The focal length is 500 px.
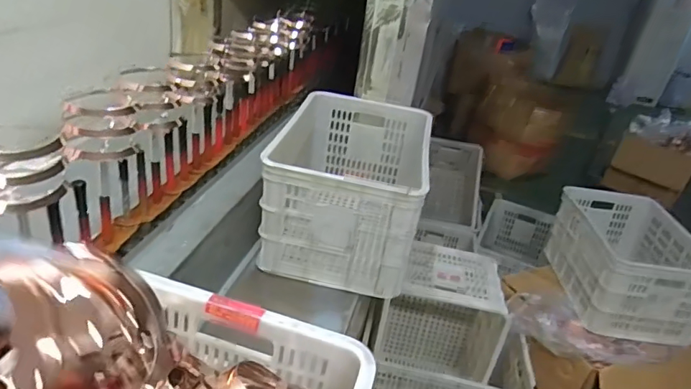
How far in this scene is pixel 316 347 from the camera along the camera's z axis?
23.66 inches

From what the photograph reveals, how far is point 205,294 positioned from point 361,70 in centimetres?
104.1

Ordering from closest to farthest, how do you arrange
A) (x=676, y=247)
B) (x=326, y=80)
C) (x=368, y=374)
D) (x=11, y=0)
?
(x=368, y=374), (x=11, y=0), (x=676, y=247), (x=326, y=80)

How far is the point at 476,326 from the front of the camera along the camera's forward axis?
172.5 cm

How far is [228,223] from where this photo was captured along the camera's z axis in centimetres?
105.2

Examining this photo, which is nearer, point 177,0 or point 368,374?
point 368,374

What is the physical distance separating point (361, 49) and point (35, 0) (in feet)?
2.719

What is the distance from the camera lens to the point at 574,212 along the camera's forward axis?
5.894ft

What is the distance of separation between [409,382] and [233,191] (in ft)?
2.784

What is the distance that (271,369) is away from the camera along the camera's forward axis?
63.1 cm

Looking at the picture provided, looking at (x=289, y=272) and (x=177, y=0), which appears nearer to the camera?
(x=289, y=272)

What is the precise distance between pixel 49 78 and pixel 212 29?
577 mm

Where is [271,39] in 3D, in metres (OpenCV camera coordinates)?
(-0.213, -0.447, 1.439)

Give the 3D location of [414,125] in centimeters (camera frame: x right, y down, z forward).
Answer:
(19.8, -19.8, 144.4)

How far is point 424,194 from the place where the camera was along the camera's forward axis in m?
0.996

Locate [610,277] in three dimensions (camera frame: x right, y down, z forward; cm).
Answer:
(80.2, 25.1, 151.5)

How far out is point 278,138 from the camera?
1154 millimetres

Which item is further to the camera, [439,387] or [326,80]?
[326,80]

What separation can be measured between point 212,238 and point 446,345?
1.133m

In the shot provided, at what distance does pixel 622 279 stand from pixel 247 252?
1.122m

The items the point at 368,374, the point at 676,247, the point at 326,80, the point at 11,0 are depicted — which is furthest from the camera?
the point at 326,80

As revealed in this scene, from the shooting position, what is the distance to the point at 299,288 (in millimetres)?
1128

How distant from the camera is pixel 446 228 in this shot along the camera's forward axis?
7.706 feet
